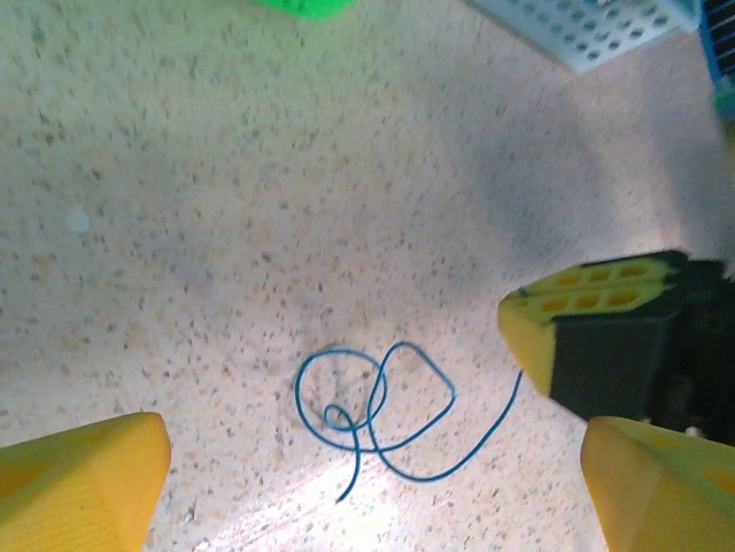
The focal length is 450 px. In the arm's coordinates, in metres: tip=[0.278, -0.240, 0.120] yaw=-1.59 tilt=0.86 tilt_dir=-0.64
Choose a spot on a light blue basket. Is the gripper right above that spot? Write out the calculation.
Light blue basket: pixel (582, 33)
Where the gripper would land: (226, 400)
Error right in the picture ≈ 0.220 m
Error up in the picture ≈ 0.243 m
Picture right, in the arm's axes = (cos(yaw), sin(yaw)) = (cos(-1.59), sin(-1.59)) = (-0.019, -1.000)
Picture up, in the arm's axes = (-sin(yaw), cos(yaw)) = (1.000, -0.019)
Move = error right × picture right + error up × picture up = 0.220 × (-0.019, -1.000) + 0.243 × (1.000, -0.019) = (0.239, -0.225) m
Goal = tip + move = (0.278, -0.240) + (0.239, -0.225) = (0.517, -0.465) m
Length of the move = √(0.239² + (-0.225)²) = 0.328 m
Lined up (within 0.02 m)? 0.328 ≥ 0.02, so no
